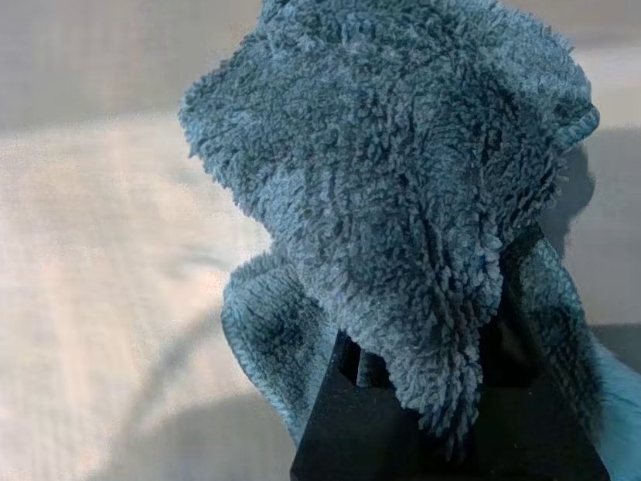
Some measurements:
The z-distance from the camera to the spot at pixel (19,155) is 8.0 inches.
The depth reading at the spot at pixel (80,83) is 7.9 inches.
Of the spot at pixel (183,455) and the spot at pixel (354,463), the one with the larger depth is the spot at pixel (183,455).
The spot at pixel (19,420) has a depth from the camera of 7.8 inches.
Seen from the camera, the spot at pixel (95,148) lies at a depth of 7.8 inches.
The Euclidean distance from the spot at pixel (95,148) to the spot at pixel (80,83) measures 1.0 inches.
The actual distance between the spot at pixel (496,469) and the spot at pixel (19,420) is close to 7.6 inches.
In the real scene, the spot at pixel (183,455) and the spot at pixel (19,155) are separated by 5.0 inches, point to point.
